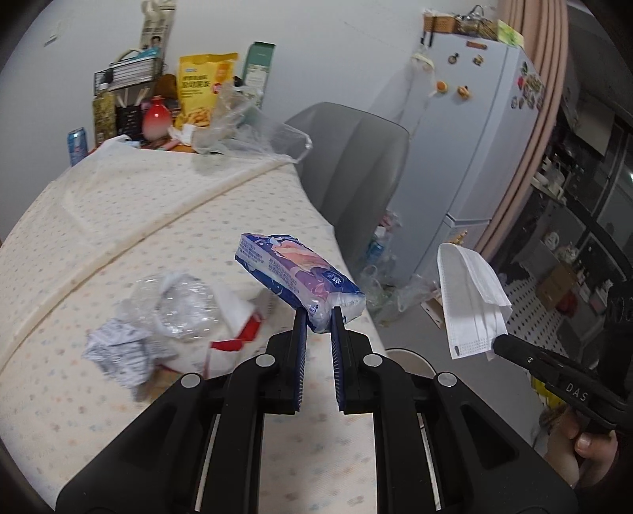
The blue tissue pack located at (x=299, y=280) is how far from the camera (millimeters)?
116 mm from the camera.
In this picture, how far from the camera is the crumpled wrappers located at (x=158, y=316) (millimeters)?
Roughly 176 mm from the viewpoint.
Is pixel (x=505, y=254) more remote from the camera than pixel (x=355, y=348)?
yes
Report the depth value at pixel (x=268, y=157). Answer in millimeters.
524 mm, roughly.
